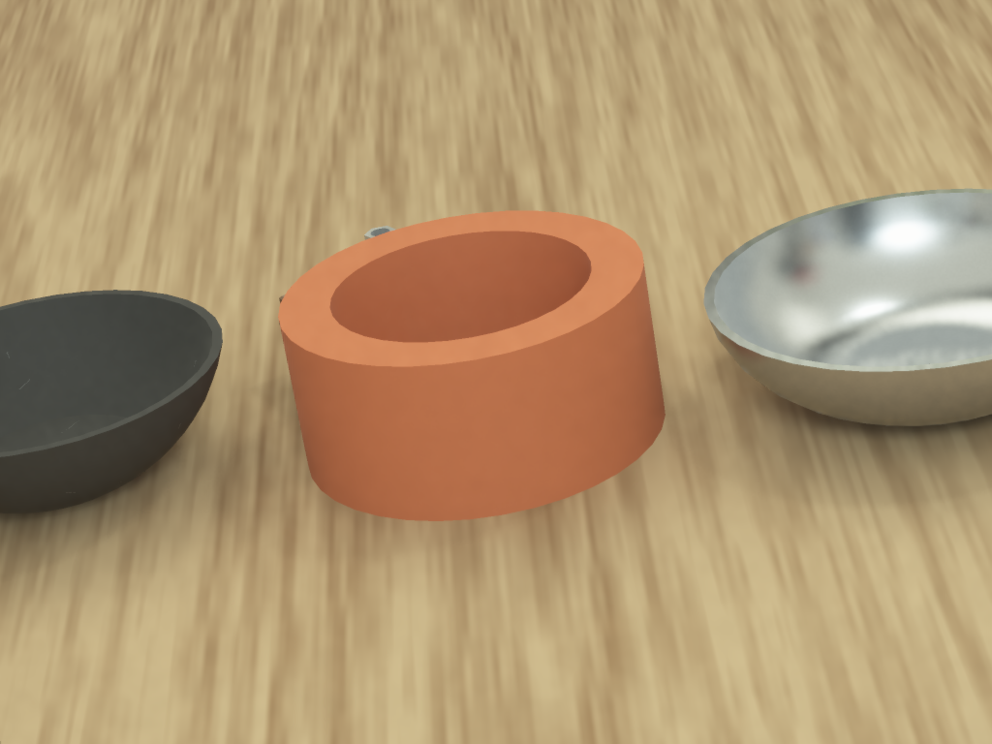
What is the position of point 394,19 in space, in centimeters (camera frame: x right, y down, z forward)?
(-4.2, -14.7, 123.1)

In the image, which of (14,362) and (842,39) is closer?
(14,362)

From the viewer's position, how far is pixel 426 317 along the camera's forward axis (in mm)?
887

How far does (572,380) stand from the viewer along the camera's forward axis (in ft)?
2.65

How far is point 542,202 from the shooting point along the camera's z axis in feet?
3.35

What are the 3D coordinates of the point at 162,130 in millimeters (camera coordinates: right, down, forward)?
(-130, -94, 1150)

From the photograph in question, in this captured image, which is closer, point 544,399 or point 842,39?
point 544,399

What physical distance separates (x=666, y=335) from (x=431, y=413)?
0.414ft

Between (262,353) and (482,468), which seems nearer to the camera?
(482,468)

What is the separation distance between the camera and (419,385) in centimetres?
80.0

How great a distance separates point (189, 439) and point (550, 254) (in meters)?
0.12

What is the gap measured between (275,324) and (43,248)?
13.3cm

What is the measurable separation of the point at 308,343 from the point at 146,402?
97 mm

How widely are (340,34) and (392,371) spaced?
44.7cm

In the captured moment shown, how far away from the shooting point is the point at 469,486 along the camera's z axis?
2.665ft

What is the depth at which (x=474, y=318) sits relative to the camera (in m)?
0.89

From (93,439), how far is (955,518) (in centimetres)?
24.0

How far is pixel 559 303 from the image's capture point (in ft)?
2.88

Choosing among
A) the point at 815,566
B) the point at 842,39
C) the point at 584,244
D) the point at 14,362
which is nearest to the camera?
the point at 815,566

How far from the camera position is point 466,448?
807 millimetres

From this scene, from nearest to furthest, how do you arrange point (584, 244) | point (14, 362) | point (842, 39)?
point (584, 244), point (14, 362), point (842, 39)

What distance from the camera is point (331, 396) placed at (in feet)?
2.68

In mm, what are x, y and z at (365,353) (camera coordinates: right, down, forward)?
(-36, -5, 811)
